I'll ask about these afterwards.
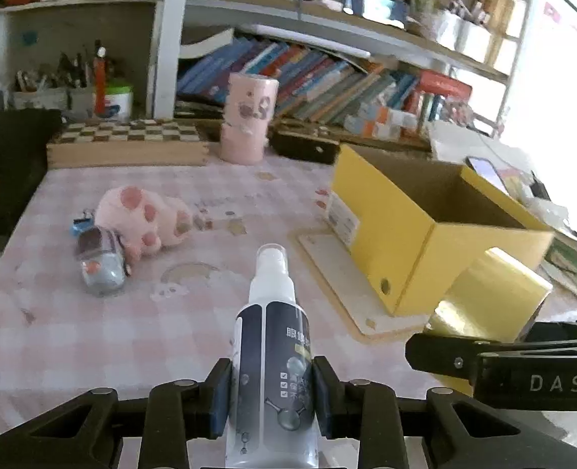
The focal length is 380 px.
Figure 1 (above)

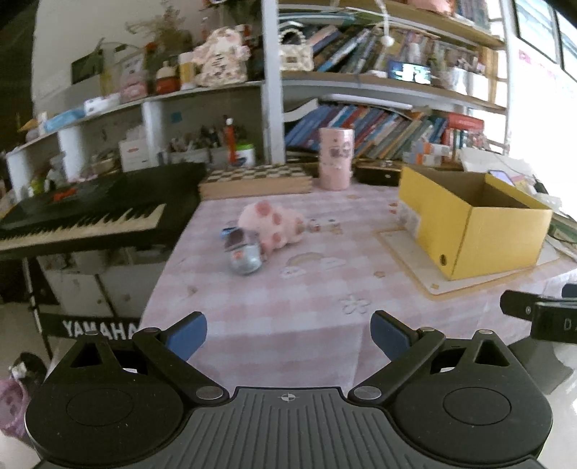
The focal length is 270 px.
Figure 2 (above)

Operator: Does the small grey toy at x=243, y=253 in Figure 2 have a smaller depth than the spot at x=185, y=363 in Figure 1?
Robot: no
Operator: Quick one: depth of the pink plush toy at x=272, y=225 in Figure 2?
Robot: about 40.0 centimeters
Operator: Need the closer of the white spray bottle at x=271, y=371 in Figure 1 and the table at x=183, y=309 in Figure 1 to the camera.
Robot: the white spray bottle
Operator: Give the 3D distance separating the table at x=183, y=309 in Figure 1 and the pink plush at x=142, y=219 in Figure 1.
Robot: about 10.1 centimeters
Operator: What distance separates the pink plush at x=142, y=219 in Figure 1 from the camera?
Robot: about 36.1 centimeters
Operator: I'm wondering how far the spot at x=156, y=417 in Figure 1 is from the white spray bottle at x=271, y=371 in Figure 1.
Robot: about 5.5 centimeters
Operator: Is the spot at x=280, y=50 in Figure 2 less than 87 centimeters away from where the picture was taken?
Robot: yes
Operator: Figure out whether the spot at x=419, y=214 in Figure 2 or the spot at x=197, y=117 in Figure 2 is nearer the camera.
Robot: the spot at x=419, y=214 in Figure 2
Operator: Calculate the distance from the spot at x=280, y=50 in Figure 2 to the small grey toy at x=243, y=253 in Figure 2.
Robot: about 63.6 centimeters
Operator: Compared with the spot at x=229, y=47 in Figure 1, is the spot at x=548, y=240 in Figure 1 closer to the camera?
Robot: yes
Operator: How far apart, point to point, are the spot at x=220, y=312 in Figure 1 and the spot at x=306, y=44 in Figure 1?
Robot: about 70.8 centimeters
